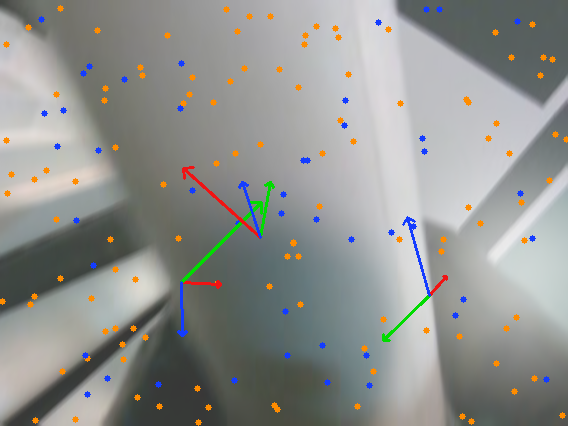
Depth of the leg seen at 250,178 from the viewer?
5.3 centimetres.

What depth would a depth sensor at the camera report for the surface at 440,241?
7.2 centimetres.

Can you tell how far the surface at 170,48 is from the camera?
4.7 centimetres.

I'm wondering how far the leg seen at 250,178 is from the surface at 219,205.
0.6 centimetres.

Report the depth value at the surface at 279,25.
4.7 centimetres.

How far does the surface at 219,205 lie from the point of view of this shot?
5.4 centimetres.

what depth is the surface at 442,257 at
6.9 centimetres.

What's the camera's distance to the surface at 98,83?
4.8 centimetres.

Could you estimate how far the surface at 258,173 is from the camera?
5.2 centimetres.

